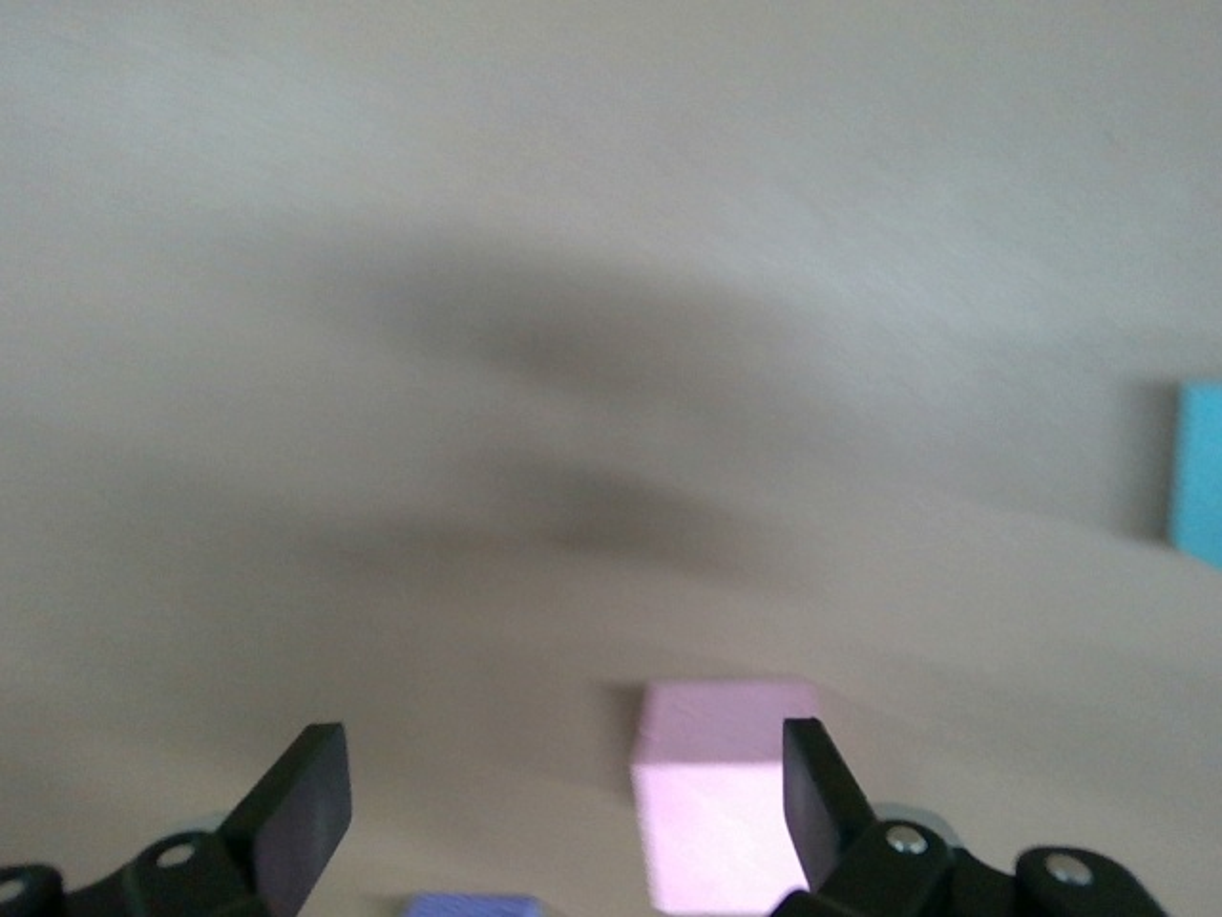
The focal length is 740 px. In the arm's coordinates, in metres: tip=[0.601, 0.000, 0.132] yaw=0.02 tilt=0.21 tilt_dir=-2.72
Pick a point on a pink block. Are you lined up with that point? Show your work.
Pink block: pixel (707, 759)
Going straight down, the gripper lands at: (649, 546)
Error right in the image ~ 0.027 m
Error up in the image ~ -0.058 m
Image right, in the arm's axes = (cos(yaw), sin(yaw)) = (cos(0.02), sin(0.02)) = (1.000, 0.020)
Image up, in the arm's axes = (-sin(yaw), cos(yaw)) = (-0.020, 1.000)
Move = error right * image right + error up * image up = 0.027 * (1.000, 0.020) + (-0.058) * (-0.020, 1.000) = (0.028, -0.057) m
Goal = tip + move = (0.601, 0.000) + (0.028, -0.057) = (0.629, -0.057) m
Length of the move = sqrt(0.028**2 + (-0.057)**2) = 0.064 m
Lined up (within 0.02 m)? 0.064 >= 0.02, so no
